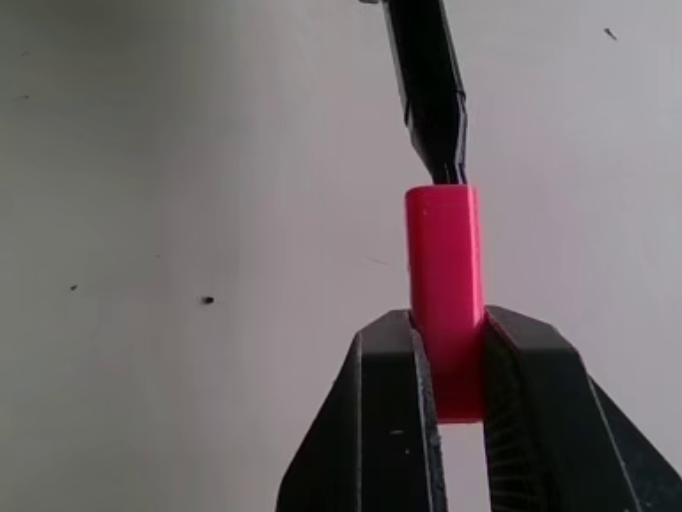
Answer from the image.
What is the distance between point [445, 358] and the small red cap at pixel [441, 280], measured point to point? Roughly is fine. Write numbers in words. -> One centimetre.
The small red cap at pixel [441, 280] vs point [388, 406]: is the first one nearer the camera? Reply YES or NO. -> NO.
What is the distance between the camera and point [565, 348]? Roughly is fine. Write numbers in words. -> Eight centimetres.
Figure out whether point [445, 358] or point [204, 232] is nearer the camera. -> Point [445, 358].
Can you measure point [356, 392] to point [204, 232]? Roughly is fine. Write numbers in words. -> Nine centimetres.
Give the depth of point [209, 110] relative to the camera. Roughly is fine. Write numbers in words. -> Seventeen centimetres.
